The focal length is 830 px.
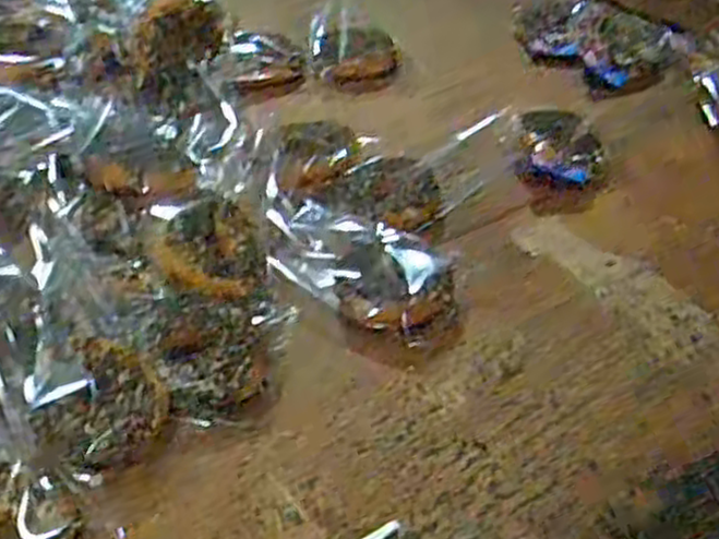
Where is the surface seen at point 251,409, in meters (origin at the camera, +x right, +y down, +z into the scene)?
(-0.074, 0.098, 0.566)

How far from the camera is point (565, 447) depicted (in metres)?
0.527

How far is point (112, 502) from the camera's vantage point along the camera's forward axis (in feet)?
1.667

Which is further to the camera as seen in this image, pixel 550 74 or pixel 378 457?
pixel 550 74

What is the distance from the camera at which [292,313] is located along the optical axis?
24.27 inches

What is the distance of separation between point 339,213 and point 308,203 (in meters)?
0.030

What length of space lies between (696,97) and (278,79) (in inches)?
17.07

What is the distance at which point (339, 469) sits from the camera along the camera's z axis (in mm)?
531

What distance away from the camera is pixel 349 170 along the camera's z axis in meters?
0.776

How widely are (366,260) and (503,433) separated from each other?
0.190 metres

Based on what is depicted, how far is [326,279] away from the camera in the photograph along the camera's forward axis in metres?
0.654

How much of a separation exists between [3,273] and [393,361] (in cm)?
27.5

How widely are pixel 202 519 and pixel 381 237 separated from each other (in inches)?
11.05

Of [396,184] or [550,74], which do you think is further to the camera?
[550,74]

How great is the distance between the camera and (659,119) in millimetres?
864

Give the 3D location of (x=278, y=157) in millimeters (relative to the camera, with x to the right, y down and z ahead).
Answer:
(-73, -98, 778)

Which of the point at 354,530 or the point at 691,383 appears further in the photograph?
the point at 691,383

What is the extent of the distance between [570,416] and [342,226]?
0.853 ft

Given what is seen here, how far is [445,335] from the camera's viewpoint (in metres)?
0.612

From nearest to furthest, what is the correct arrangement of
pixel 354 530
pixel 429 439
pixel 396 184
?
pixel 354 530, pixel 429 439, pixel 396 184

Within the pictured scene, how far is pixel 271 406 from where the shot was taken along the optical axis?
57.0 centimetres

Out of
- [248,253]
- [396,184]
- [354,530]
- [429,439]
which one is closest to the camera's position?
[354,530]

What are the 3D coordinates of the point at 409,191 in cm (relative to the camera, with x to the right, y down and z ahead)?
(4.5, -6.6, 74.7)
